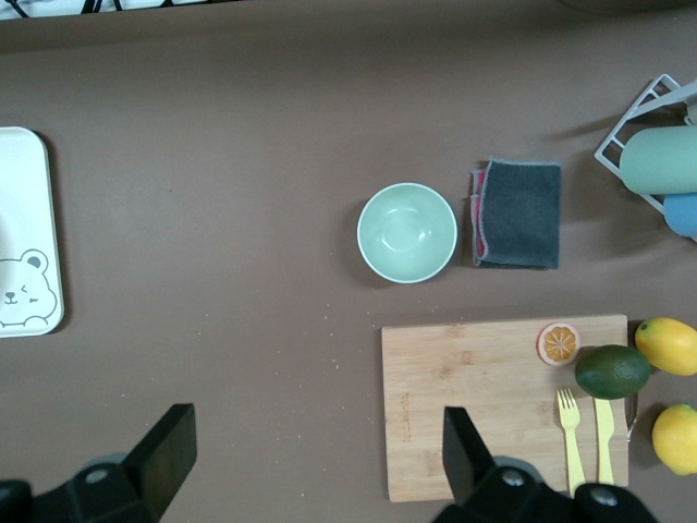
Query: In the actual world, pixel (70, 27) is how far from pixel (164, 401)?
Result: 49.9 cm
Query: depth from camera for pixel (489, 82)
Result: 54.9 cm
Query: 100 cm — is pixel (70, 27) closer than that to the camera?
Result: yes
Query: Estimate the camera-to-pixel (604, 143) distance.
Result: 55.1 cm
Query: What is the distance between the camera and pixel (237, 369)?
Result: 56.3 cm
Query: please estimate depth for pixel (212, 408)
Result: 56.5 cm
